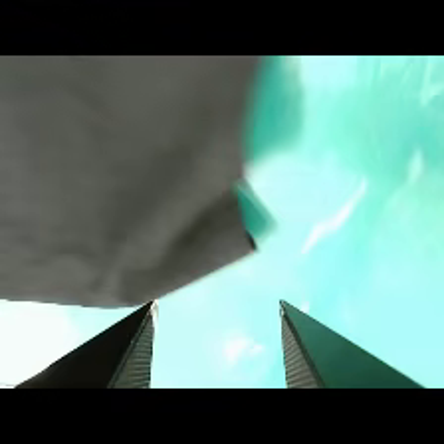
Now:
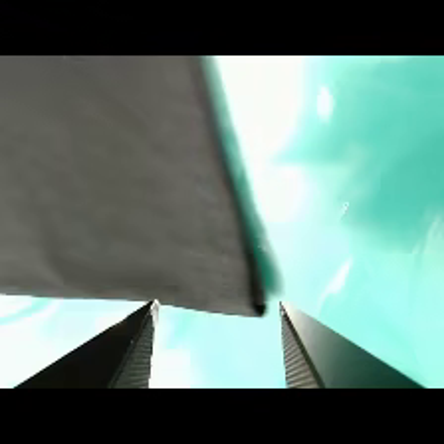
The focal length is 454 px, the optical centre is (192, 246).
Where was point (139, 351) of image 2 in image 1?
on the gripper
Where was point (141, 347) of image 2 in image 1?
on the gripper
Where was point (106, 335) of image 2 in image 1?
on the gripper
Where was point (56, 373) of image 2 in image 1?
on the gripper
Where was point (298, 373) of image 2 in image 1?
on the gripper
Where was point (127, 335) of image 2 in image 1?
on the gripper
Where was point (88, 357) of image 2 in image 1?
on the gripper
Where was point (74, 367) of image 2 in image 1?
on the gripper
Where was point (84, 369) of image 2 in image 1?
on the gripper
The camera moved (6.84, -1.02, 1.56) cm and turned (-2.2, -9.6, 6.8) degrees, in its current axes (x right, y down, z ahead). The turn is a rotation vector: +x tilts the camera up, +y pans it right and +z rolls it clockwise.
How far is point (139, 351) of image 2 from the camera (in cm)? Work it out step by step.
In image 1: it moves with the camera, so can't triangulate
Depth by eye ≈ 14.2 cm
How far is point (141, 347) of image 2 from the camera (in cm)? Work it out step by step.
In image 1: it moves with the camera, so can't triangulate
Depth by eye ≈ 14.4 cm
